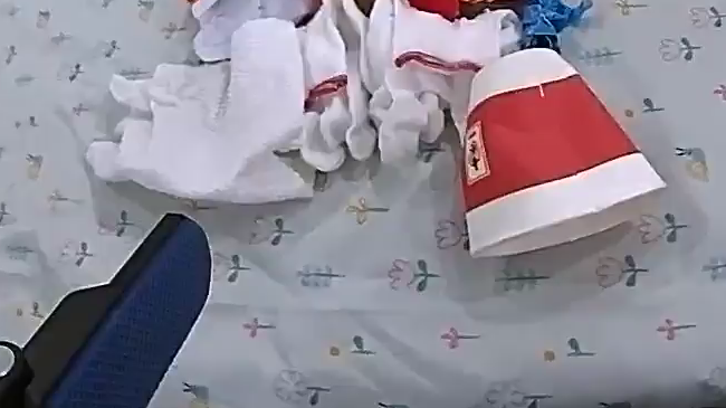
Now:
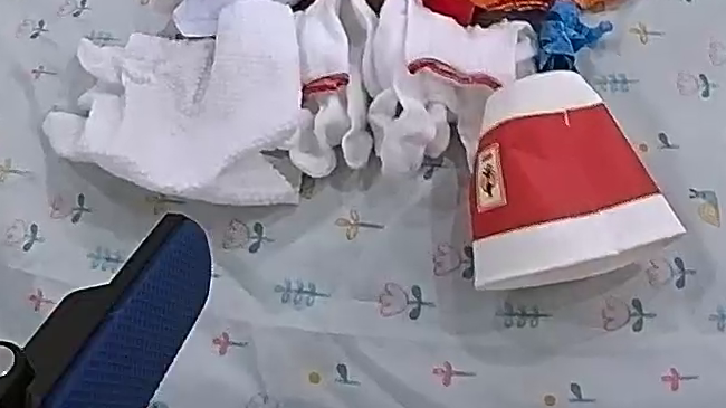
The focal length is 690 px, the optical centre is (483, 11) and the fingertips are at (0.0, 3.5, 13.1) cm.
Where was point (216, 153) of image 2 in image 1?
[234, 159]
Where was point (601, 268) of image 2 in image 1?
[589, 229]
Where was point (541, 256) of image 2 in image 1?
[527, 219]
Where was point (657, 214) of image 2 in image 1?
[636, 171]
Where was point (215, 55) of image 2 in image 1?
[231, 74]
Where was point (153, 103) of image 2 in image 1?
[180, 123]
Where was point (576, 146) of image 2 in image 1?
[554, 116]
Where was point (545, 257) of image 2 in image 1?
[531, 220]
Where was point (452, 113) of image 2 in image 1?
[444, 100]
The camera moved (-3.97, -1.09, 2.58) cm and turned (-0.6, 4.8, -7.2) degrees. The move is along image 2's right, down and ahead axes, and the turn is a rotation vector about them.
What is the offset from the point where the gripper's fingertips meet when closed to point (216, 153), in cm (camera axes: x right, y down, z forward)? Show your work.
Match in image 1: (234, 159)
Lens distortion: noticeable, but triangulation still works here
With the camera's turn undone = (234, 159) rotated by (0.6, -4.8, 7.2) degrees = (150, 119)
Disparity in x = 150 - 216 = -66 px
Pixels from centre = 150 - 483 = -333 px
Depth = (focal length * move right - pixels from centre * move ahead) / disparity = (690 * (-3.97) - (-333) * 2.58) / (-66) = (-2739.3 - (-859.14)) / (-66) = -1880.16 / (-66) = 28.5 cm
Right of the camera ~ -11.8 cm
Down from the camera ~ 6.3 cm
Offset = (right, down, depth) - fingertips = (-11.8, 6.3, 28.5) - (0.0, 3.5, 13.1) = (-11.8, 2.8, 15.4) cm
If I closed now, would that point be between the fingertips? no
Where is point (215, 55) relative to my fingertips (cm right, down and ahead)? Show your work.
Match in image 1: (231, 74)
Lens distortion: noticeable, but triangulation still works here
With the camera's turn undone = (231, 74) rotated by (0.6, -4.8, 7.2) degrees = (158, 32)
Disparity in x = 158 - 215 = -57 px
Pixels from centre = 158 - 483 = -325 px
Depth = (focal length * move right - pixels from centre * move ahead) / disparity = (690 * (-3.97) - (-325) * 2.58) / (-57) = (-2739.3 - (-838.5)) / (-57) = -1900.8 / (-57) = 33.3 cm
Right of the camera ~ -13.7 cm
Down from the camera ~ 2.3 cm
Offset = (right, down, depth) - fingertips = (-13.7, 2.3, 33.3) - (0.0, 3.5, 13.1) = (-13.7, -1.2, 20.2) cm
If I closed now, would that point be between the fingertips? no
